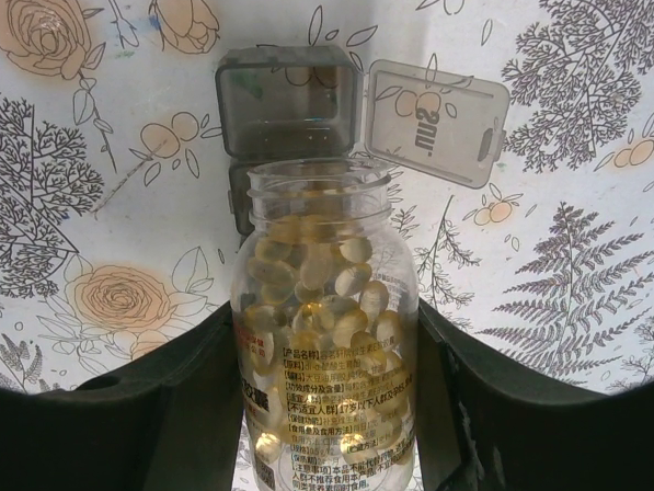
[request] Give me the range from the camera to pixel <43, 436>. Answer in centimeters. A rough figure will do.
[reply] 5 cm
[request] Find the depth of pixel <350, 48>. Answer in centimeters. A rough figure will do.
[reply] 13 cm
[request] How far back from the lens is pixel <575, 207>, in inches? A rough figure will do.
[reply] 7 in
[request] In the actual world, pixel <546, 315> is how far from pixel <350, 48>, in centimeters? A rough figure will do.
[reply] 18 cm
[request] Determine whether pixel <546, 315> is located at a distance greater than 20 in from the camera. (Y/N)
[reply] N
